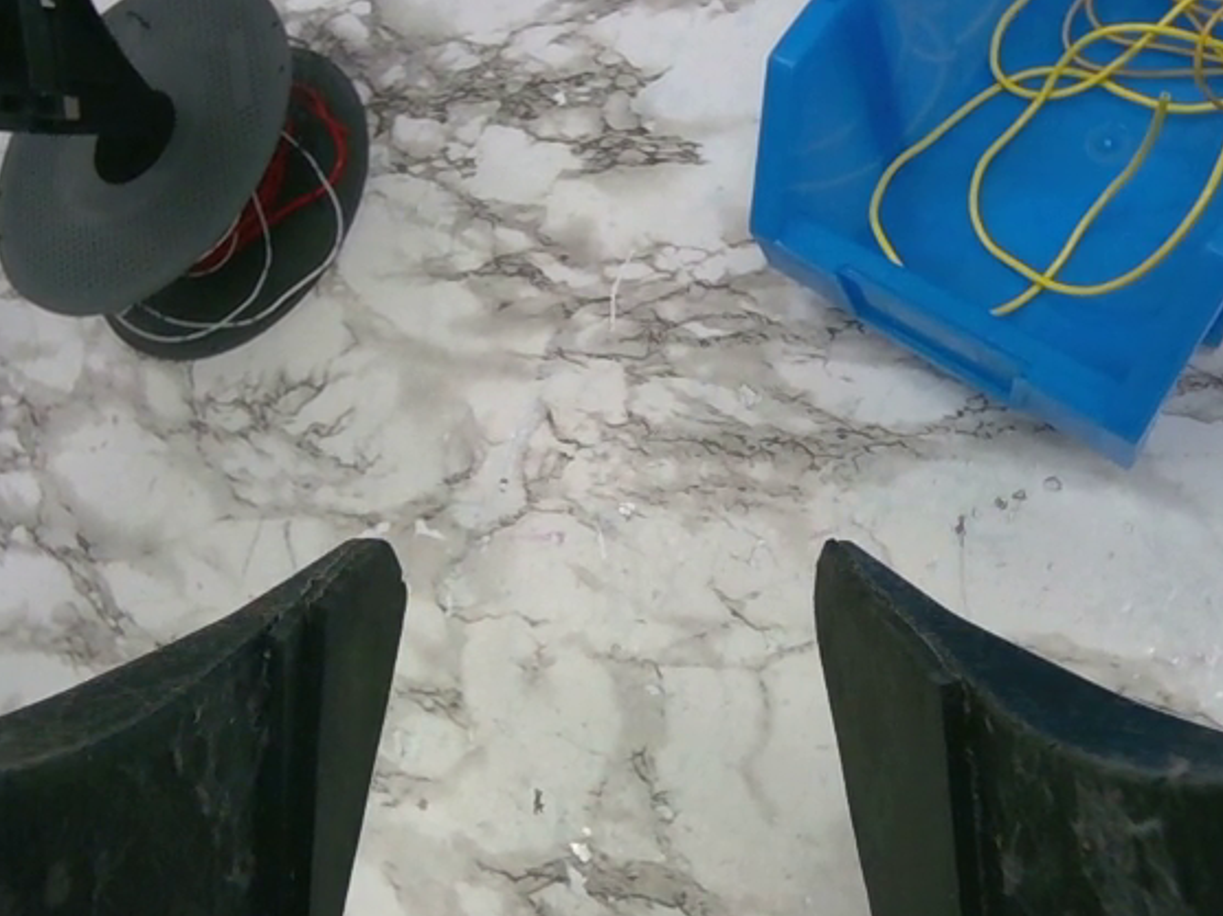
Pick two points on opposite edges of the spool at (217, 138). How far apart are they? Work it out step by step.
Physical size ≈ 16.4 cm
Endpoints: (87, 315), (288, 43)
Size in pixels = √((288 − 87)² + (315 − 43)²) = 338 px
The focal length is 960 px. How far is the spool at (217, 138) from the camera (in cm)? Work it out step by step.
Depth = focal length × physical size / size in pixels = 960 × 16.4 / 338 = 46.6 cm
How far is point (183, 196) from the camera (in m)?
0.459
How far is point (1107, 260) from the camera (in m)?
0.351
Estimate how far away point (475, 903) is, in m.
0.375
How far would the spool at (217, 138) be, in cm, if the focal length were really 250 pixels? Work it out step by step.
Depth = focal length × physical size / size in pixels = 250 × 16.4 / 338 = 12.1 cm
